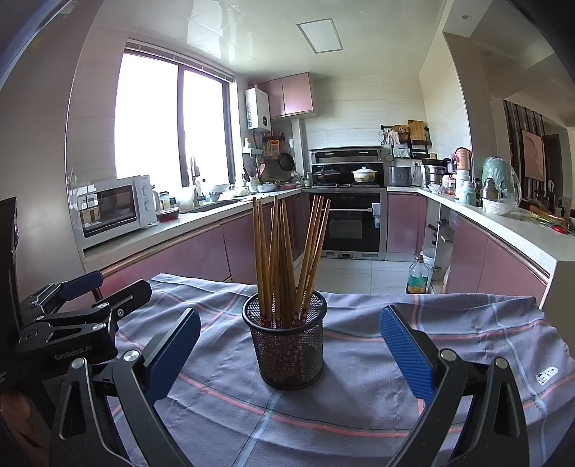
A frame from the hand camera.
the spot at pixel (188,297) depth (meters):
0.43
the spot at pixel (422,247) depth from viewpoint (meters):
1.98
the spot at pixel (321,156) camera distance (meters):
2.59
the spot at pixel (295,225) camera depth (meters):
2.31
